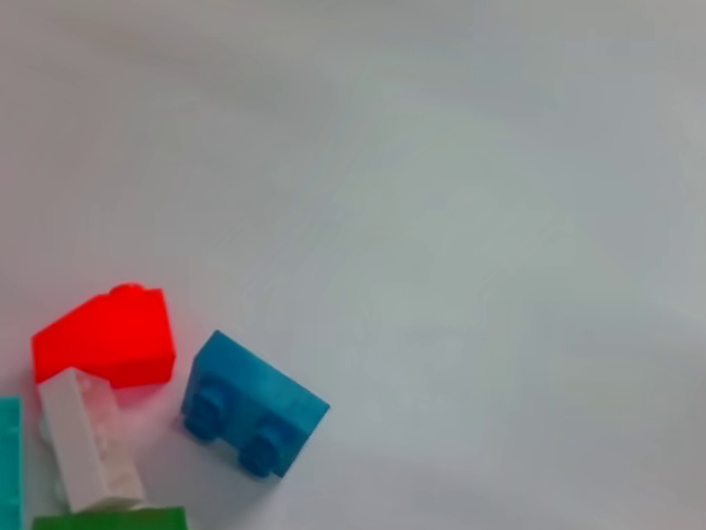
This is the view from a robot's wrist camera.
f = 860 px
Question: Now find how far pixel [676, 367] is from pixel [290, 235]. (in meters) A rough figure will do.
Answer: About 0.12 meters.

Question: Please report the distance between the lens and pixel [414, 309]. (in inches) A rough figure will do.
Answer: The camera is 10 inches from pixel [414, 309].

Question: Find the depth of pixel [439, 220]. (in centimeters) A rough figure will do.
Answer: It's about 27 centimeters away.

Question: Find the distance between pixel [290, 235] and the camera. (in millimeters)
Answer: Somewhere near 251 millimeters.

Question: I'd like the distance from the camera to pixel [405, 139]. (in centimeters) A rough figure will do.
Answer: Somewhere near 28 centimeters.

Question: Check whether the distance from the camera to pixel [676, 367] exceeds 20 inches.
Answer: no

